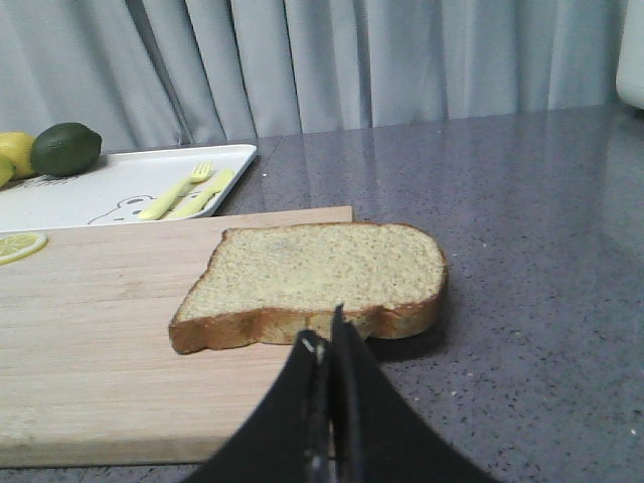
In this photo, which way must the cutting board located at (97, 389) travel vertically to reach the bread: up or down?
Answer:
Up
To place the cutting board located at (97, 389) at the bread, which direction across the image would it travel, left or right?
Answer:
Right
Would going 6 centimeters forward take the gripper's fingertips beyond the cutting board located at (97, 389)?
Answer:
No
